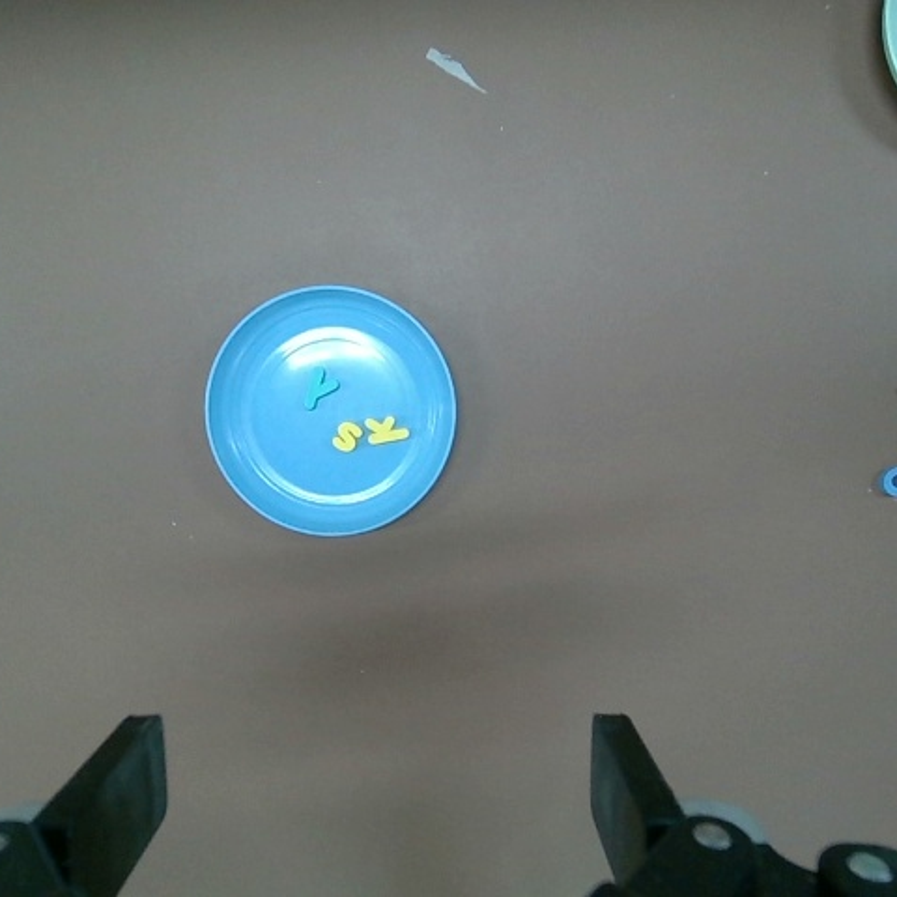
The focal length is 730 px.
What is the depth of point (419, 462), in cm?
58.7
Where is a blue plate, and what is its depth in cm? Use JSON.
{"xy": [331, 410], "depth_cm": 58.6}
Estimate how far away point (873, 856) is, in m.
0.096
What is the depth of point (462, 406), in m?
0.595
